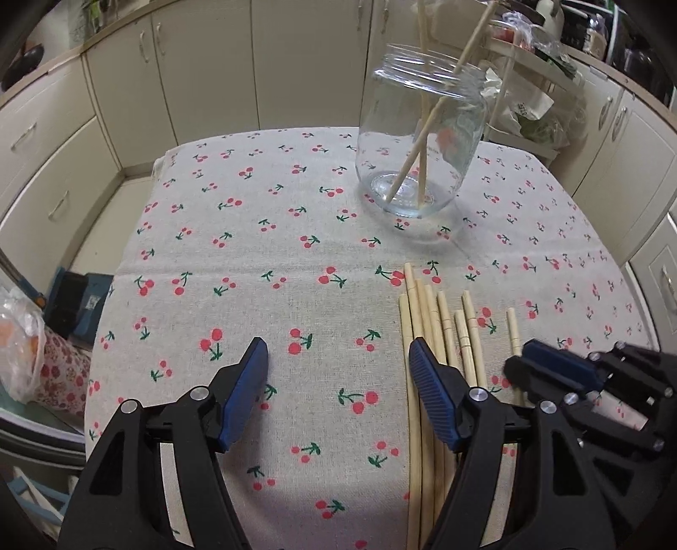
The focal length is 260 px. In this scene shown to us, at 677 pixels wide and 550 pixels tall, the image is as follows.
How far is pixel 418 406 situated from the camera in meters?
0.112

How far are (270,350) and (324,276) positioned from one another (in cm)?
5.4

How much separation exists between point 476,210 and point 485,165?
0.098 m

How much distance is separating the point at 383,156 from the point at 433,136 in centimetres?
3.7

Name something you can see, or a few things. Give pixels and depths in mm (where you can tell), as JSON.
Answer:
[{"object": "glass jar", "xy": [419, 140]}, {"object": "cherry-printed tablecloth", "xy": [262, 237], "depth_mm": 168}]

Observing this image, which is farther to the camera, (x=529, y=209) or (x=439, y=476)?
(x=529, y=209)

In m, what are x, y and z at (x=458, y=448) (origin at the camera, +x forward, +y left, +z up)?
(0.061, -0.038, -0.054)

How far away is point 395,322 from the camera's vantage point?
140 mm

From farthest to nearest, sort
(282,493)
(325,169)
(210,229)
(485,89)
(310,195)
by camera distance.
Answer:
(485,89) > (325,169) > (310,195) > (210,229) > (282,493)

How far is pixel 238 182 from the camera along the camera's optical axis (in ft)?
0.659

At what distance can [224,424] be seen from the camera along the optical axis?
6.6cm

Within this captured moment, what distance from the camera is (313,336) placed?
0.435 feet

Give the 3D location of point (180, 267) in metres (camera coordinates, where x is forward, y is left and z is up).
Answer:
(0.149, 0.102, 0.005)

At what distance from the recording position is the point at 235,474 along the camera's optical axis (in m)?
0.087

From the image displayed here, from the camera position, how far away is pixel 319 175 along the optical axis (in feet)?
0.696

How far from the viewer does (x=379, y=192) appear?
0.608 feet

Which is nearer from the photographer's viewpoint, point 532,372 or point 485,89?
point 532,372

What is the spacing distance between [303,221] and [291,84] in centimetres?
81.3
